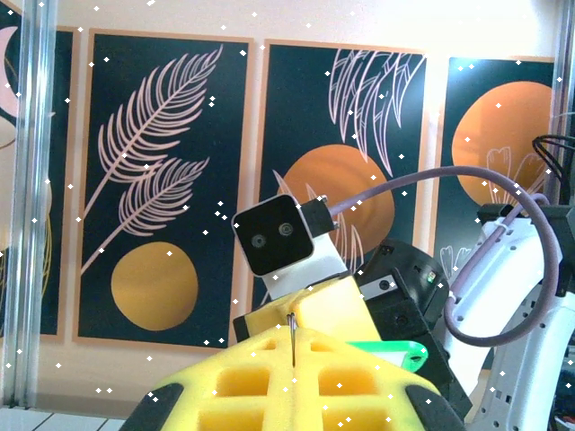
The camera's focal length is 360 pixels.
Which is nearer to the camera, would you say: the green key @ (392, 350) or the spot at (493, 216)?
green key @ (392, 350)
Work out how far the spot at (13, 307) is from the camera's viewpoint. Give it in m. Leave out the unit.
0.687
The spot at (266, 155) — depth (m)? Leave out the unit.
0.702
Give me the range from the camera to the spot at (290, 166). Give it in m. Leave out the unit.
0.702
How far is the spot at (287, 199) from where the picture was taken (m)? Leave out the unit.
0.214
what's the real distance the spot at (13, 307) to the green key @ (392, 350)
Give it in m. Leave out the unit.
0.808
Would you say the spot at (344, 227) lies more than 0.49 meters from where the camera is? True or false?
True.
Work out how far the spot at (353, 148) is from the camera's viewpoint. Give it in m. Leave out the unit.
0.699
